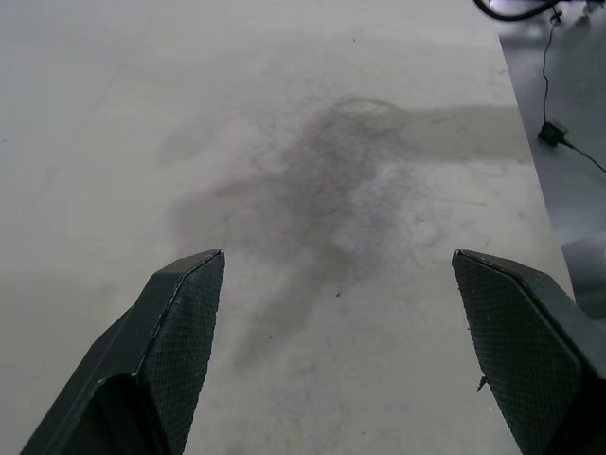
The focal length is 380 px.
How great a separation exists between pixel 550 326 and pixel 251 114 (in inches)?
10.84

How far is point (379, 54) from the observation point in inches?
13.62

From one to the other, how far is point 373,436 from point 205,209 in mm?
167

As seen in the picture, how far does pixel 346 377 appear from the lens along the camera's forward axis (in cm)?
19.1

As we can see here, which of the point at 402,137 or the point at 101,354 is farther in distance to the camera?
the point at 402,137

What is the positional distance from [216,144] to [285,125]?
0.056m

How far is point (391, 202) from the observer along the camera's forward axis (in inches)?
10.01

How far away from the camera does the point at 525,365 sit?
0.072 metres

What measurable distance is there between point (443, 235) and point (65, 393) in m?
0.222

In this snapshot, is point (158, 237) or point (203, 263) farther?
point (158, 237)

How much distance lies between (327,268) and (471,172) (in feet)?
0.429

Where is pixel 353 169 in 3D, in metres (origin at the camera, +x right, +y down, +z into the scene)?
(0.036, -0.043, 0.270)

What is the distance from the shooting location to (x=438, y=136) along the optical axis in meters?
0.289

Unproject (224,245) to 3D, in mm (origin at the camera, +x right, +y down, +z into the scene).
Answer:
(-50, 10, 235)

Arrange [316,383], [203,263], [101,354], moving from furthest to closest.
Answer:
[316,383] → [203,263] → [101,354]

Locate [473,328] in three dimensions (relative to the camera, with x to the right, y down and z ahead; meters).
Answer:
(0.043, 0.025, 0.095)

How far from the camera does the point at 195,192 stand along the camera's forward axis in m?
0.259

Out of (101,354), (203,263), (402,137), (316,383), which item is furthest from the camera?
(402,137)

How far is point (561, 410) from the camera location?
63 mm

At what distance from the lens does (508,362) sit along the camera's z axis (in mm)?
78

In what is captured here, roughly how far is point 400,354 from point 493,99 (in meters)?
0.239

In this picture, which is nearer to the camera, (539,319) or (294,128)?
(539,319)

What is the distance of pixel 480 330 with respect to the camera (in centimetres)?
9.1
